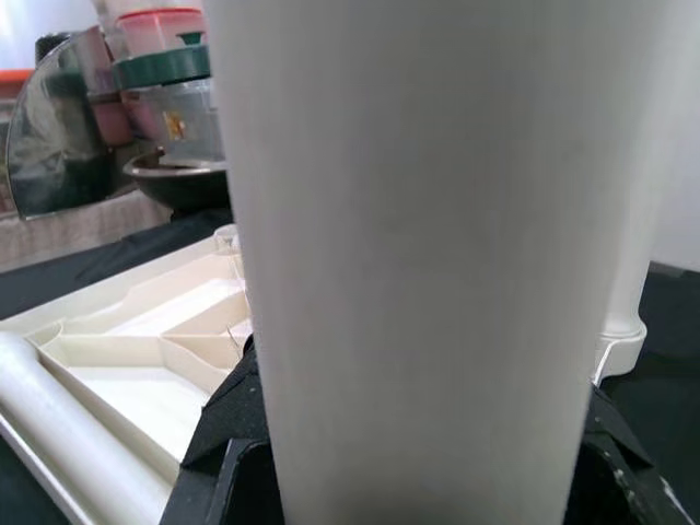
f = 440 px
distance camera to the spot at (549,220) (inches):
1.8
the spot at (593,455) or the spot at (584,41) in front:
spot at (584,41)
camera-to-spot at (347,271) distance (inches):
2.0
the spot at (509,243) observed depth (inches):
1.9
